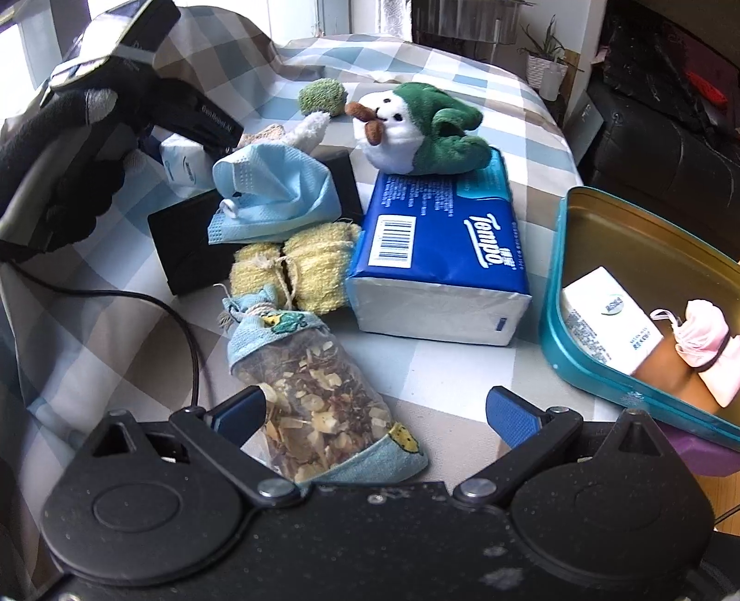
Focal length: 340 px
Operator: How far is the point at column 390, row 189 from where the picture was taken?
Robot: 20.4 cm
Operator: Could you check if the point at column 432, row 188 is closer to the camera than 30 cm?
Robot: yes
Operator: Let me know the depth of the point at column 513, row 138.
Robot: 36.7 cm
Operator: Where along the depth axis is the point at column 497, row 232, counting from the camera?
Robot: 18.0 cm
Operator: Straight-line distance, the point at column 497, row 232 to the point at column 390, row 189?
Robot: 7.0 cm
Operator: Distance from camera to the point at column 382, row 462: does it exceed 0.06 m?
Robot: yes
